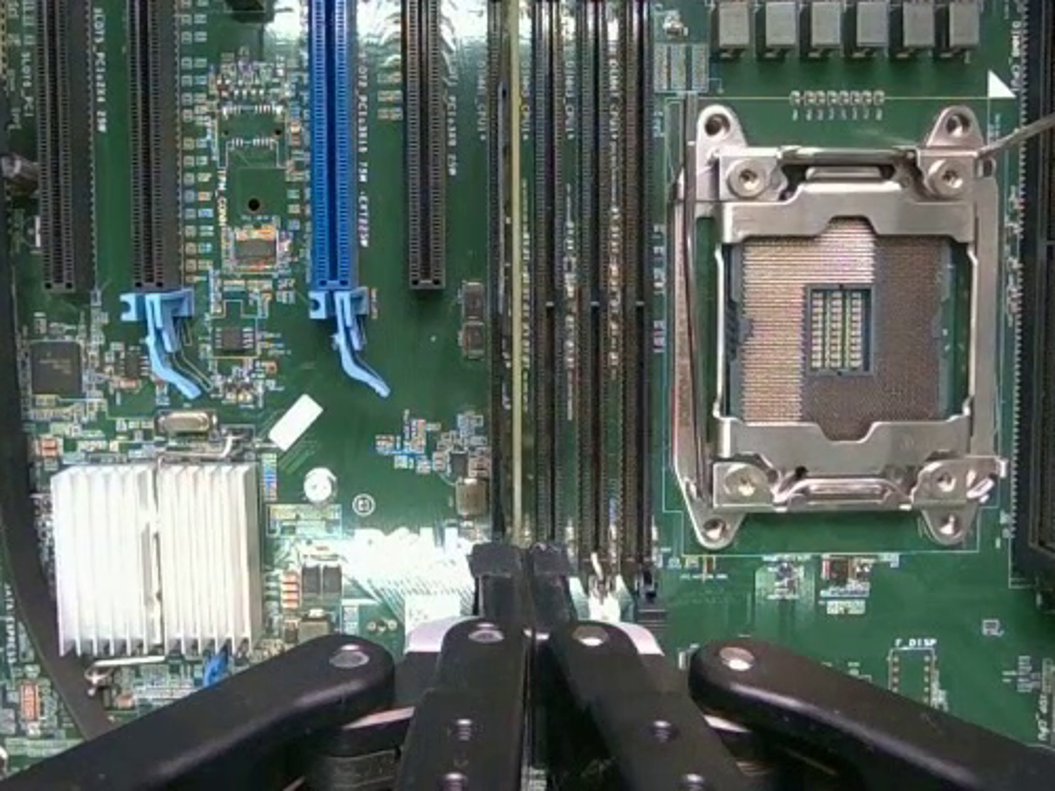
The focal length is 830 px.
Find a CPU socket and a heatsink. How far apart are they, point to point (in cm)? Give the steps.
CPU socket: pixel (836, 268), depth ≈ 19.3 cm
Heatsink: pixel (157, 543), depth ≈ 18.9 cm
Offset in the image plane ≈ 16.9 cm
Depth offset = 19.3 - 18.9 = 0.4 cm
Total distance = √(offset in the image plane² + depth offset²) = √(16.9² + 0.4²) = 16.9 cm
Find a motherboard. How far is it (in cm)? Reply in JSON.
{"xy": [503, 163], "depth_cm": 19.3}
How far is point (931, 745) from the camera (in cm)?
8.4
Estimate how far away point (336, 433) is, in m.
0.197
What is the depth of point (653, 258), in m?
0.194
